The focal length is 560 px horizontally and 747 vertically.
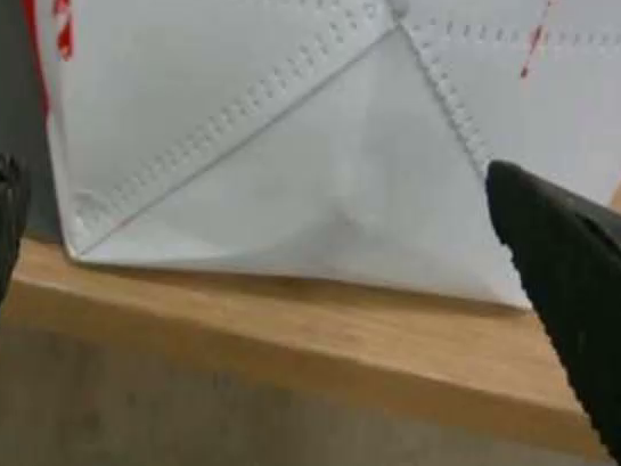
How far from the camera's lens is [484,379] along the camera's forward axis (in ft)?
0.788

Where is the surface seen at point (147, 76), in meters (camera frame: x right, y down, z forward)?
(-0.055, -0.040, 0.180)

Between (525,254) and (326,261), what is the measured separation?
4.16 inches

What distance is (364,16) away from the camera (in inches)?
6.74

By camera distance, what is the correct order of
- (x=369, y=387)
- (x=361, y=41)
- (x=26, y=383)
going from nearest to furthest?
(x=361, y=41)
(x=369, y=387)
(x=26, y=383)

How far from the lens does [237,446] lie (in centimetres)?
104.6

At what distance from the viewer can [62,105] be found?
18.8cm

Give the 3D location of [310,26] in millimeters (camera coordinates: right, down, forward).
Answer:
(0, -48, 171)

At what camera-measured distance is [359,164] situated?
0.645 feet

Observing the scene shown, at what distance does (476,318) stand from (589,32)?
10.2cm

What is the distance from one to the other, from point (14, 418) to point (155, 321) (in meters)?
0.908

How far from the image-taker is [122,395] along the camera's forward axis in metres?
1.037

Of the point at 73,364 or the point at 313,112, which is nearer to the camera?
the point at 313,112

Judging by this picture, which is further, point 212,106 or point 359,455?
point 359,455

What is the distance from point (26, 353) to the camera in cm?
102.6

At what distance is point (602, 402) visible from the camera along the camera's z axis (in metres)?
0.101

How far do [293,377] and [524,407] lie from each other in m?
0.093

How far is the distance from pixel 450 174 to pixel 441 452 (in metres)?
1.005

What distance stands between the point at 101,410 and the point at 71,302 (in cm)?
87.7

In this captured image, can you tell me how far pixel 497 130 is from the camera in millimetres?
197

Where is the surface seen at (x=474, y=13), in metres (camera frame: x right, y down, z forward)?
(0.050, -0.051, 0.177)

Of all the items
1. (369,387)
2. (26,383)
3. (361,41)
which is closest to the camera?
(361,41)

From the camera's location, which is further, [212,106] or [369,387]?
[369,387]
